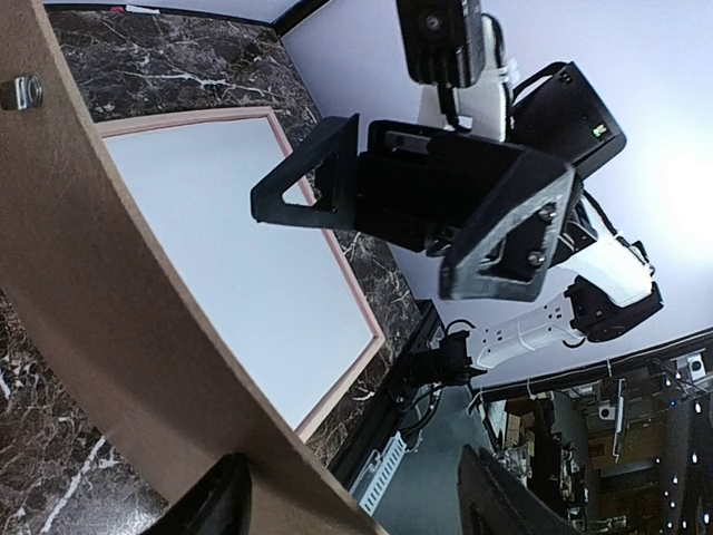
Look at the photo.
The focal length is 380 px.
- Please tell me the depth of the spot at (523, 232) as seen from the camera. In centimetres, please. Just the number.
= 15
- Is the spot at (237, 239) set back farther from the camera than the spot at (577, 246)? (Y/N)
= Y.
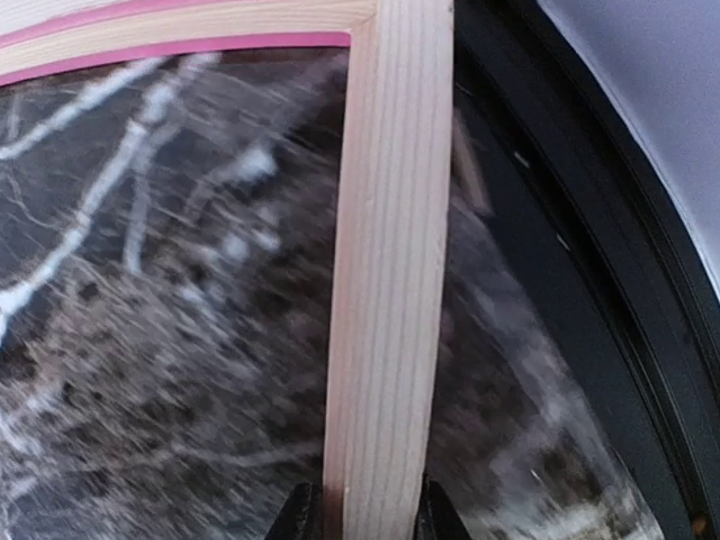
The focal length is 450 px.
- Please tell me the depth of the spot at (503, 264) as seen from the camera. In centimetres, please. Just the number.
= 9
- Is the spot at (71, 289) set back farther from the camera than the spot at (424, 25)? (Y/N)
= Y.
